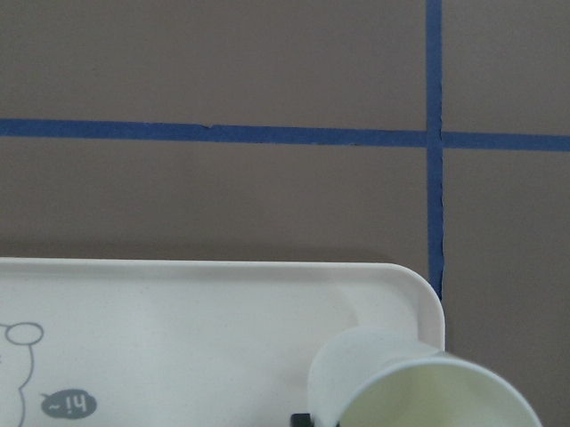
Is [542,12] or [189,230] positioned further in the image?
[542,12]

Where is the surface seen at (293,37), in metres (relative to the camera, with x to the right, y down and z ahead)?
(0.005, -0.103, 0.240)

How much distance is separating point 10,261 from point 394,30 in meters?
0.25

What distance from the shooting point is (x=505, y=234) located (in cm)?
24.9

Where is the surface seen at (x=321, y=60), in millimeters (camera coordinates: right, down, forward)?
(21, -91, 242)

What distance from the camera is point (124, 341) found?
0.23 metres

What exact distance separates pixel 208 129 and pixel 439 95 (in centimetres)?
13.8

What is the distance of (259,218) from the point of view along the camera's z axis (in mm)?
236

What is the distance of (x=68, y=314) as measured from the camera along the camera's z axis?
0.731ft

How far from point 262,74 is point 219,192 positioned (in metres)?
0.07

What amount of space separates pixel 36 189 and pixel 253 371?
0.16 meters

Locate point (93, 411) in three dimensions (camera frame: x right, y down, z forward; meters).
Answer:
(-0.104, 0.106, 0.223)

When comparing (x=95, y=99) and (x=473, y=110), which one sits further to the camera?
(x=473, y=110)

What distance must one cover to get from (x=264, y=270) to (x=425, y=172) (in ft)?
0.36

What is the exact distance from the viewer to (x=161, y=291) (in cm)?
22.8

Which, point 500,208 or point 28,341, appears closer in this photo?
point 28,341

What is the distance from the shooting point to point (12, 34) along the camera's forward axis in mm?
226

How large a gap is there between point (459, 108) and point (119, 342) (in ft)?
0.78

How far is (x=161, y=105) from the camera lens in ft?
0.76

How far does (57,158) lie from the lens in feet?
0.74

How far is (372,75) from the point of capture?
0.801 ft
